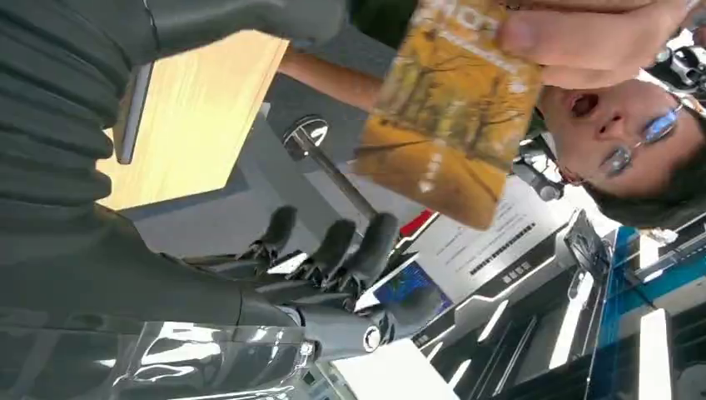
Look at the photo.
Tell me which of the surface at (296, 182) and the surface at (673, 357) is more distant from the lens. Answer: The surface at (673, 357).
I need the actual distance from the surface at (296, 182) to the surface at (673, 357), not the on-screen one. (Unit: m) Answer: 3.01 m.
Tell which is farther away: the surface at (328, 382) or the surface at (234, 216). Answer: The surface at (328, 382).
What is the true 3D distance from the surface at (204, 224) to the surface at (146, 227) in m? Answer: 0.39 m.
